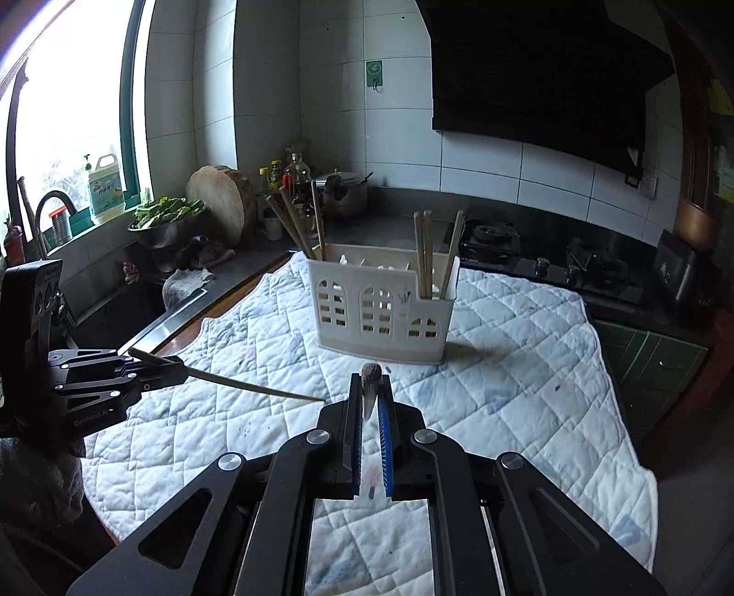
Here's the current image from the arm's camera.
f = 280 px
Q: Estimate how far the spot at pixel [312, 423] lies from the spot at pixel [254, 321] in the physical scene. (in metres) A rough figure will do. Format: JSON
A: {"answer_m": 0.25}
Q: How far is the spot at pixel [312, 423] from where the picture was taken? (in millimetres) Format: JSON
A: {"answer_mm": 308}
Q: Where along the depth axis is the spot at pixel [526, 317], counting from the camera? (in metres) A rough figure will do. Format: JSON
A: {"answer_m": 0.48}
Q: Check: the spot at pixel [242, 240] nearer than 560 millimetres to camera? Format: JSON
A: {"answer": false}
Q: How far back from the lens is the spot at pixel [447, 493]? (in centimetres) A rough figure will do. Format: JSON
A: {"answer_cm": 5}
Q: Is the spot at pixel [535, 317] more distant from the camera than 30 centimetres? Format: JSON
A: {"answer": true}
